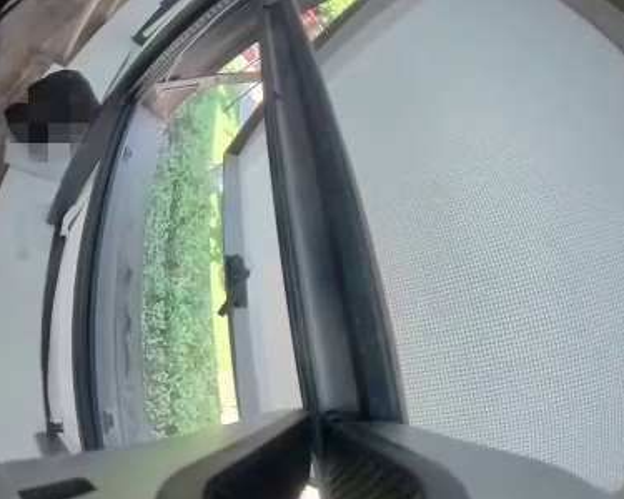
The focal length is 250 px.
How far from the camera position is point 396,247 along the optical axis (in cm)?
31.2

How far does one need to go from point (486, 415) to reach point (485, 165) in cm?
26.6

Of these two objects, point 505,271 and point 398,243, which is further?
point 398,243

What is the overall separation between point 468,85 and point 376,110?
0.472ft

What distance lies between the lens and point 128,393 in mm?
330

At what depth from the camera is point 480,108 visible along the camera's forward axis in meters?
0.255

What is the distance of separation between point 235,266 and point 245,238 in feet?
0.253

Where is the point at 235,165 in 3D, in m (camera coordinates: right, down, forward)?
(-0.222, -0.248, 0.716)

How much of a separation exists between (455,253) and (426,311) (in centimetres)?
7.3

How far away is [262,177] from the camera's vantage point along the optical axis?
60.9 centimetres

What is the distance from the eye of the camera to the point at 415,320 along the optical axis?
273 mm

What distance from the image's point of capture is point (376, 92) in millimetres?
382

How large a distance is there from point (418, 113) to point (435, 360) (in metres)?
0.320

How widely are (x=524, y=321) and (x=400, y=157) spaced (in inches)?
9.95

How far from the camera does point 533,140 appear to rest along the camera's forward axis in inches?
8.14

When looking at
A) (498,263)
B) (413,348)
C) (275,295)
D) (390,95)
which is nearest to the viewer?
(498,263)

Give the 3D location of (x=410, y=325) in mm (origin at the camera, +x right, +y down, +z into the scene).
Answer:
(117, 88, 276)

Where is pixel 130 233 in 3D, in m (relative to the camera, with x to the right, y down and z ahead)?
(-0.361, -0.041, 0.445)

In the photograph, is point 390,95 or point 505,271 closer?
point 505,271

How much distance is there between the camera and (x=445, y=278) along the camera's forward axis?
257mm

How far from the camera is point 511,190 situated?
0.721ft

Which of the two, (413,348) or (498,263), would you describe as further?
(413,348)

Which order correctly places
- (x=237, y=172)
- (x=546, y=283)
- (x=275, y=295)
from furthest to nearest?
(x=237, y=172), (x=275, y=295), (x=546, y=283)
